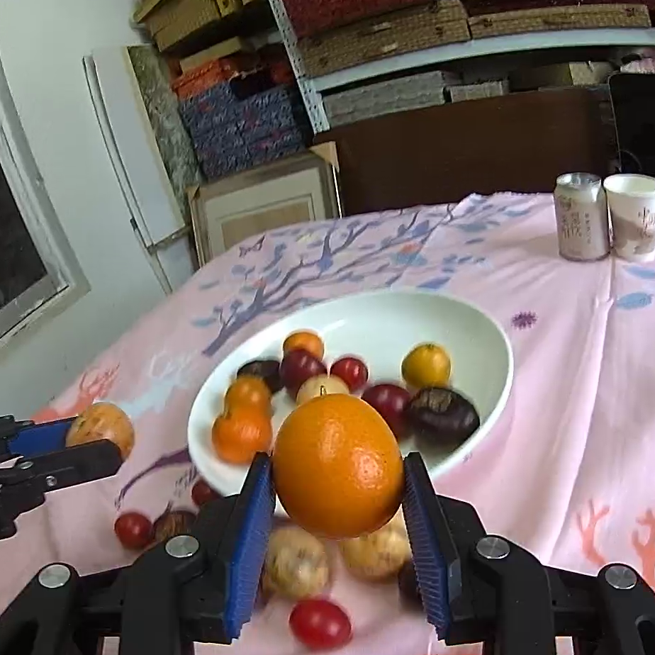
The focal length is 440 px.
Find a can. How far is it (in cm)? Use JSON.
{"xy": [578, 196], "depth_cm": 39.9}
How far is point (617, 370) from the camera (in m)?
0.284
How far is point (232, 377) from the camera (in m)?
0.395
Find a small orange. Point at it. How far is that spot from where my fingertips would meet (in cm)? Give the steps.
Where the fingertips would meet: at (343, 475), depth ≈ 12.9 cm
Small orange: at (239, 433), depth ≈ 29.9 cm
Forward = object depth − fingertip depth = 29.9 − 12.9 = 17.0 cm
Right of the fingertips ≈ -7.1 cm
Down from the fingertips ≈ 1.9 cm
Total distance = √(forward² + right² + down²) = √(17.0² + (-7.1)² + 1.9²) = 18.5 cm
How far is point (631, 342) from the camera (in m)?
0.299
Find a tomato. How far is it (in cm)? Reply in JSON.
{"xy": [319, 622], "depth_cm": 18.5}
